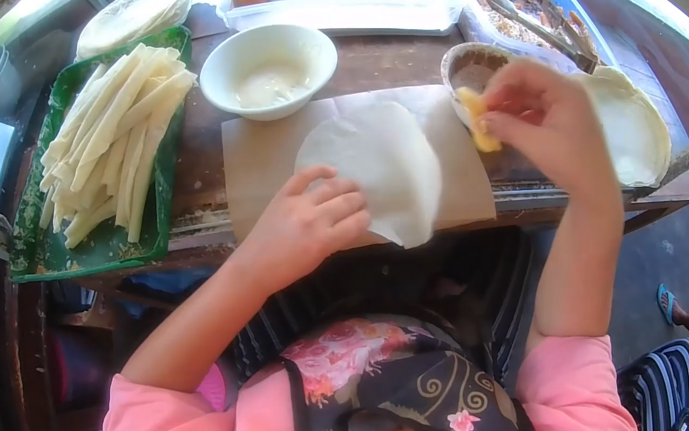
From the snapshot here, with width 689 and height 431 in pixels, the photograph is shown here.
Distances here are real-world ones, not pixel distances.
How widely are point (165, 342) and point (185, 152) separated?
22.1 cm

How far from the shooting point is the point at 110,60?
1.233ft

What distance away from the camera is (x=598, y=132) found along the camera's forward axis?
0.559 feet

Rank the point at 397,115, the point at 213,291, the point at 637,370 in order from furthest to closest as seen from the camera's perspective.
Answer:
the point at 637,370 → the point at 397,115 → the point at 213,291

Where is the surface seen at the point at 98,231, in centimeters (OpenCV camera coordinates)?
(-30.1, 0.9, 32.4)

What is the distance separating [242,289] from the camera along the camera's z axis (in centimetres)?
28.8

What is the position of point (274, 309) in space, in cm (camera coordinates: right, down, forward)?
(-11.3, 14.7, 50.7)

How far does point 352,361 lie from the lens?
27.5 centimetres

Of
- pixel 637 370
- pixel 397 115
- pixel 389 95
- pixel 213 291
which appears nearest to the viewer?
pixel 213 291

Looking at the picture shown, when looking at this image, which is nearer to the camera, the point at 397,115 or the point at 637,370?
the point at 397,115

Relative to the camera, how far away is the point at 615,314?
46.24 inches

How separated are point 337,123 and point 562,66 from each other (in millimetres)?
383

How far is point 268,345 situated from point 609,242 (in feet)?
1.51

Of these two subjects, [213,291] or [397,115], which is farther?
[397,115]

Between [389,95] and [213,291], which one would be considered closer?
[213,291]

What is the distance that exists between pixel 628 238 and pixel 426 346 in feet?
5.34

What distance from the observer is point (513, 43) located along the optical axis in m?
0.40

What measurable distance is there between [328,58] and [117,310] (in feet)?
2.40

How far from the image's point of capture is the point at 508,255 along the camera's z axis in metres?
0.59

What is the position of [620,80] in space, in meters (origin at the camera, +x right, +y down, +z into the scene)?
(0.434, -0.240, 0.364)

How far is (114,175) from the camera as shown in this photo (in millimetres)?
294

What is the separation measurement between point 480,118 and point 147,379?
38.7 cm

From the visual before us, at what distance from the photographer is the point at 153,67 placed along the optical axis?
30.2 cm
